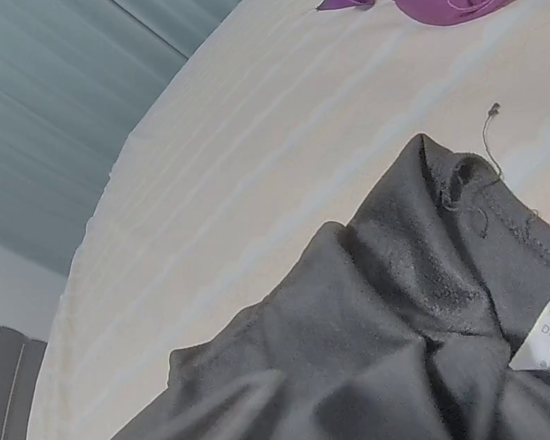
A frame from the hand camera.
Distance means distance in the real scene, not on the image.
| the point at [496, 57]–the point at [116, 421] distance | 394 millimeters. |
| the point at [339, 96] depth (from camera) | 245 millimeters. |
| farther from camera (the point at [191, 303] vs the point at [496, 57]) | The point at [191, 303]. |
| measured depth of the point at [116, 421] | 302 millimeters. |
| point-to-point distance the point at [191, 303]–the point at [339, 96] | 184 millimeters. |
